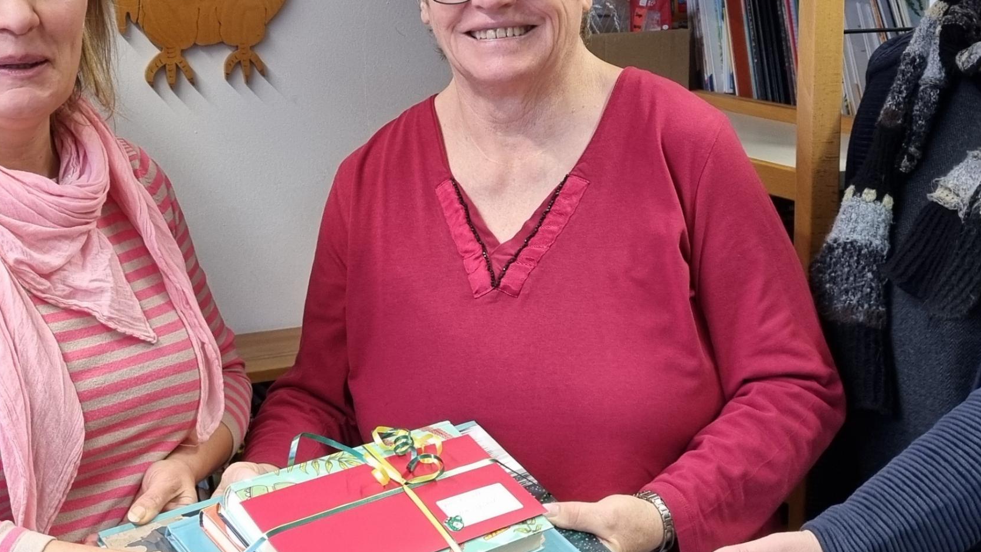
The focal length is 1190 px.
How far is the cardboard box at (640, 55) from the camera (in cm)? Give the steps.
Opposite edges: (586, 46), (690, 46)
Real size ≈ 20.7 cm
Size in pixels = 690 − 586 = 104 px
Distance from the camera = focal length × real size ÷ size in pixels = 1190 × 20.7 ÷ 104 = 236.9 cm
